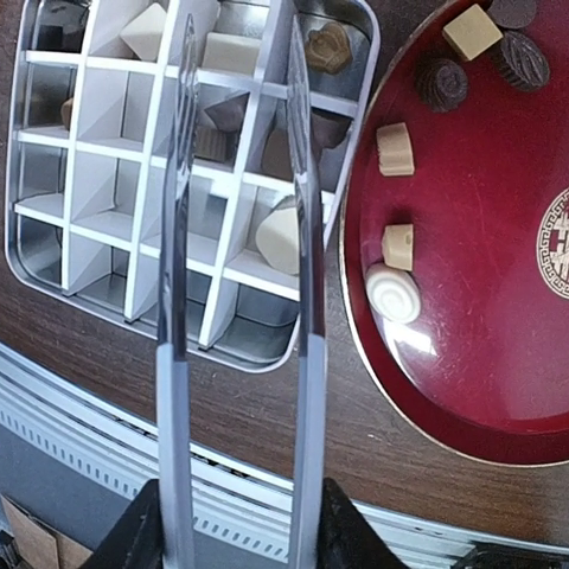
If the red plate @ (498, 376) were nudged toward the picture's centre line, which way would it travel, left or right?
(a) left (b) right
(a) left
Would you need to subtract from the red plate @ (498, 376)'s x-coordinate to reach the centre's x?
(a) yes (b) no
(a) yes
